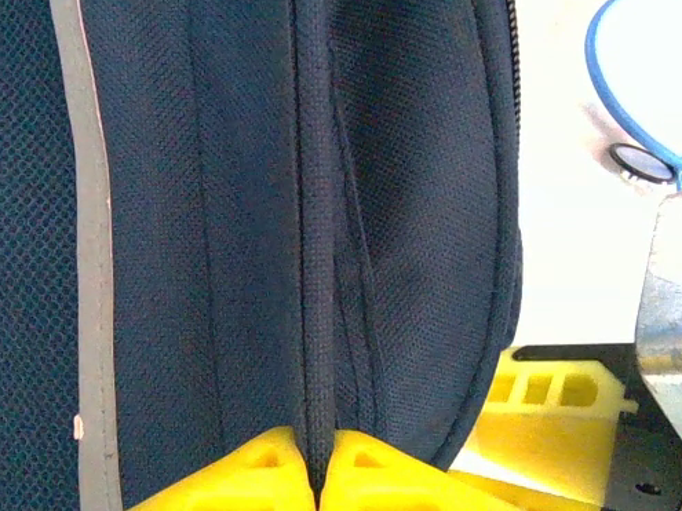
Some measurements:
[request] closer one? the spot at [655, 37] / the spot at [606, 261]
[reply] the spot at [606, 261]
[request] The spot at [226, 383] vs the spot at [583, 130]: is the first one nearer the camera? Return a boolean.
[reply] true
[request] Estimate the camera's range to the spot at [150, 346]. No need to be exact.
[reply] 11cm
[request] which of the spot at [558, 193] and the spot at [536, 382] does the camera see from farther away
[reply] the spot at [558, 193]
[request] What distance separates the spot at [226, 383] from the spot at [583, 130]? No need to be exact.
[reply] 36cm
